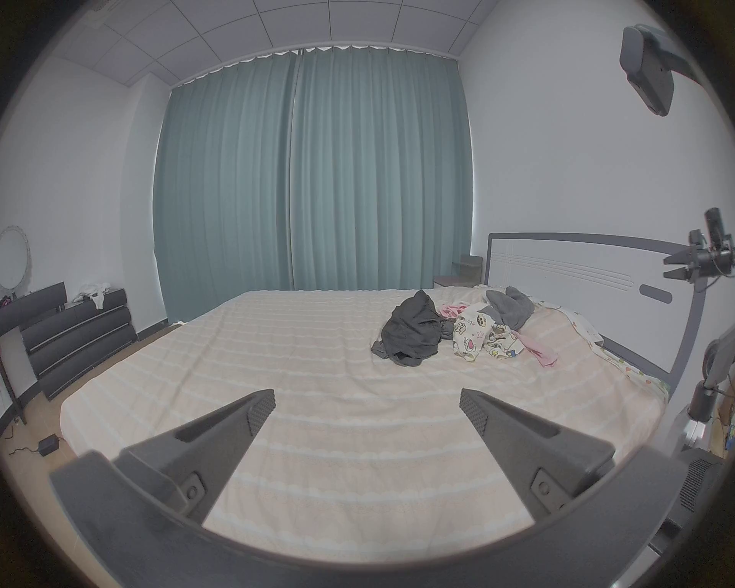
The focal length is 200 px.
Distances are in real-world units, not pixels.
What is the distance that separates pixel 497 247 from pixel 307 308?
1.431 meters

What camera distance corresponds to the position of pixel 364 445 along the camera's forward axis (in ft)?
1.014

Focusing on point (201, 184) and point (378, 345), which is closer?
point (378, 345)

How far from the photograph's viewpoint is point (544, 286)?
2.924ft

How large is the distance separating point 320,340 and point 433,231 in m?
1.504

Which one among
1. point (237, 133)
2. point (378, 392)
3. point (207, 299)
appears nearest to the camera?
point (378, 392)

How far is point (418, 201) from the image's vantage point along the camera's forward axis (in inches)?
64.17

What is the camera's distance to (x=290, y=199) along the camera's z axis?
153.1 cm

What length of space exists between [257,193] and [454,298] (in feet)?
5.890

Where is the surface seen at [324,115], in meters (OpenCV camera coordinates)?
(-0.375, -1.585, 1.368)

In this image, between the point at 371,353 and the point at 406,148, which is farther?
the point at 406,148

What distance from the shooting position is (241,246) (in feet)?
5.292

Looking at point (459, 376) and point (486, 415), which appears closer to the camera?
point (486, 415)

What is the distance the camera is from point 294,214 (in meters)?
1.577

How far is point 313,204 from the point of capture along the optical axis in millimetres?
1573

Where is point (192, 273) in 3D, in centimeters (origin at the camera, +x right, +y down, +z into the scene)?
(-181.7, -21.7, 165.4)

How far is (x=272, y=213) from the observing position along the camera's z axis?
155.2 cm

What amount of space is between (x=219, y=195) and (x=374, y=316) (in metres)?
1.836

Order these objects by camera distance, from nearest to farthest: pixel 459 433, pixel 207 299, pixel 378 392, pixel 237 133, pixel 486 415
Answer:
pixel 486 415 < pixel 459 433 < pixel 378 392 < pixel 237 133 < pixel 207 299

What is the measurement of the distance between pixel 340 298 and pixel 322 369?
2.516 ft

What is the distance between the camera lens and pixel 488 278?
57.98 inches

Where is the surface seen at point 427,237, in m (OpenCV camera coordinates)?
(0.564, -0.521, 1.751)

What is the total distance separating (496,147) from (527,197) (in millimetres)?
583
